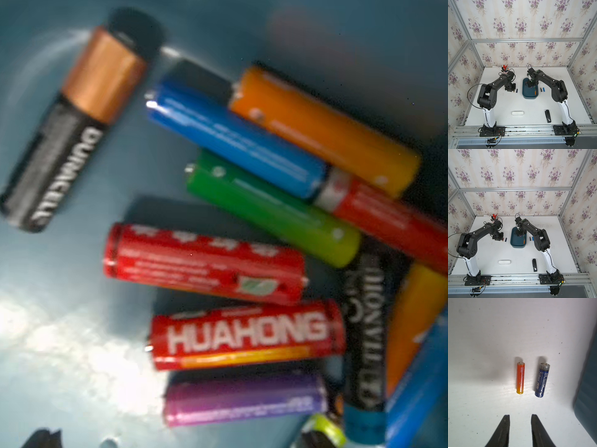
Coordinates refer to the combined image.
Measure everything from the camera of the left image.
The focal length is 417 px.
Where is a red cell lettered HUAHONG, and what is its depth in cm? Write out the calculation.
Pixel: (244, 333)
Opposite edges: (149, 344), (343, 326)
Size in the image = sqrt((343 - 149)^2 + (344 - 326)^2) = 195 px
Physical size ≈ 4.8 cm
Depth = focal length * physical size / size in the image = 417 * 4.8 / 195 = 10.3 cm
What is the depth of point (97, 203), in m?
0.110
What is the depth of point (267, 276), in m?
0.097
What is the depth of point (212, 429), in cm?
12.3
